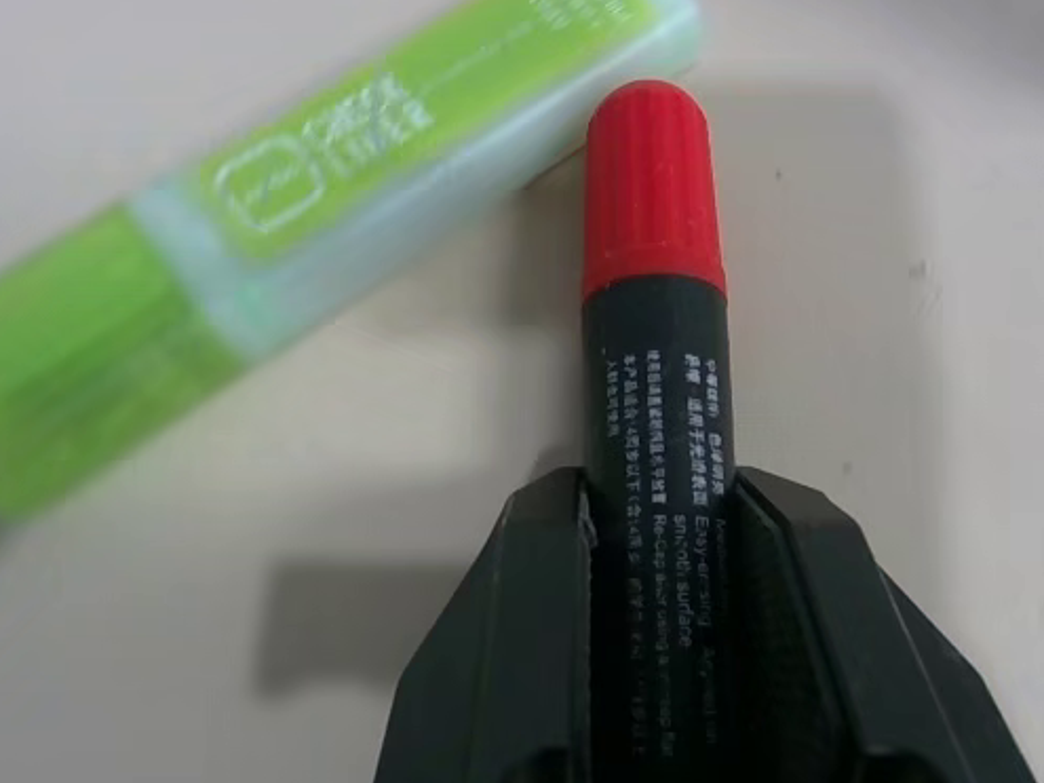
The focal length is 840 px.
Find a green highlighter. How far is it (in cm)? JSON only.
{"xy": [290, 214], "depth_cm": 10.1}
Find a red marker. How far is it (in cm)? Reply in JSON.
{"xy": [659, 448], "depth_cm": 9.1}
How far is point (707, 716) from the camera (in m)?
0.08
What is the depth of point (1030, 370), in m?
0.11
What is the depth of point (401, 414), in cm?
10.8
